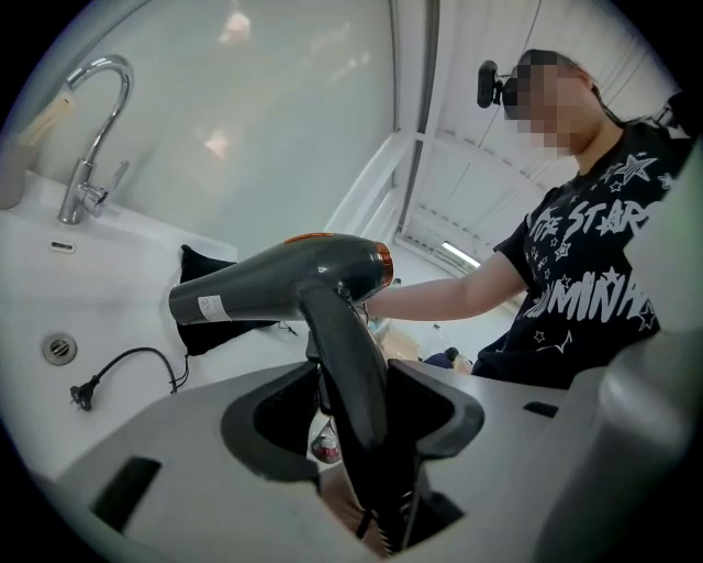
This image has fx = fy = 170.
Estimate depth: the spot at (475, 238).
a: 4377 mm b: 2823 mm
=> b: 2823 mm
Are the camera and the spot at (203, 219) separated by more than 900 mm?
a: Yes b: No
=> b: No
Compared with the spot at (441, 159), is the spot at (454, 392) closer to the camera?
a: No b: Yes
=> b: Yes
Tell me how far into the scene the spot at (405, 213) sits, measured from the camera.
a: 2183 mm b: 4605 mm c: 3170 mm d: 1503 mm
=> c: 3170 mm
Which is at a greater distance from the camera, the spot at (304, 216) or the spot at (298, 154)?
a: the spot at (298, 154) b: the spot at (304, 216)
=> b: the spot at (304, 216)
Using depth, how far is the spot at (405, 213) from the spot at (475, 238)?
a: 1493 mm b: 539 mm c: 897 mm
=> a: 1493 mm
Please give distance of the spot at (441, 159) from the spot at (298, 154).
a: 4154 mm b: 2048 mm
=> b: 2048 mm
